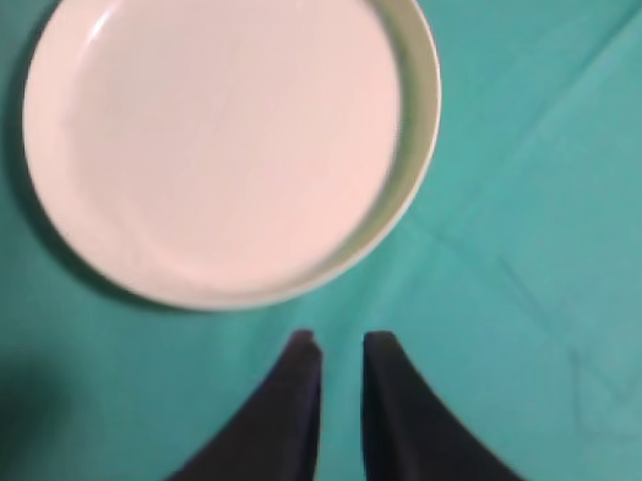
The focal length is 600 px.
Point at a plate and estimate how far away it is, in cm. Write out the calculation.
Pixel: (232, 111)
Edges: (22, 116), (439, 116)
Apparent size = 439 - 22 = 417 px
Actual size ≈ 20.1 cm
Distance from the camera = focal length × actual size / apparent size = 600 × 20.1 / 417 = 28.9 cm
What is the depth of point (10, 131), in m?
0.304
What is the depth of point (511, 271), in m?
0.284
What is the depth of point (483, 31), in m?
0.323
